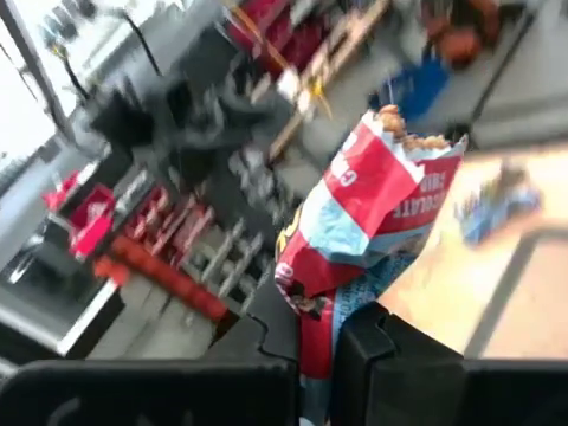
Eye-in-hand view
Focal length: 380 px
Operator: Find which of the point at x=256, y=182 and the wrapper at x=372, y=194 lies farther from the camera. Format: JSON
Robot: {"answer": "point at x=256, y=182"}
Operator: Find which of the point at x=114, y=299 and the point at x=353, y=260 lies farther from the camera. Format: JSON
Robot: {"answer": "point at x=114, y=299"}
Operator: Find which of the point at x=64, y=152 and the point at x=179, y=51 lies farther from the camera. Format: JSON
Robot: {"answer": "point at x=179, y=51"}
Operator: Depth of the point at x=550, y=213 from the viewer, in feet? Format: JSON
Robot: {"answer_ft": 1.9}
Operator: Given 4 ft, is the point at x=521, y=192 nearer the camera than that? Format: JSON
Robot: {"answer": true}
